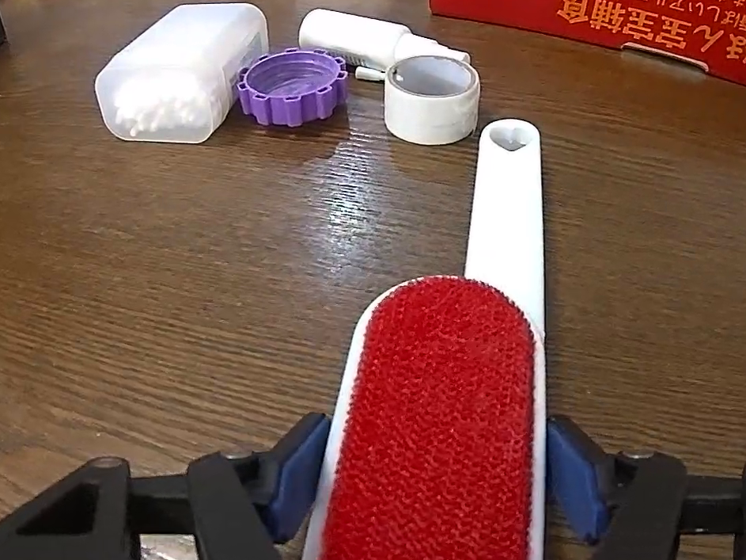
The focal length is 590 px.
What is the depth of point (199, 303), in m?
0.198
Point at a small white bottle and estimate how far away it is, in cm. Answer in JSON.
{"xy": [362, 40], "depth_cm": 29.2}
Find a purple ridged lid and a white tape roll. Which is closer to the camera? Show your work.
Purple ridged lid: pixel (292, 85), depth ≈ 27.8 cm
White tape roll: pixel (431, 100), depth ≈ 25.0 cm
Depths: 25.0 < 27.8
Closer to the camera: white tape roll
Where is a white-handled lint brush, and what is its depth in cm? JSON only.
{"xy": [442, 434], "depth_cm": 12.9}
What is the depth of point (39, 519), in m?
0.070
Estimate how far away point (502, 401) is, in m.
0.137
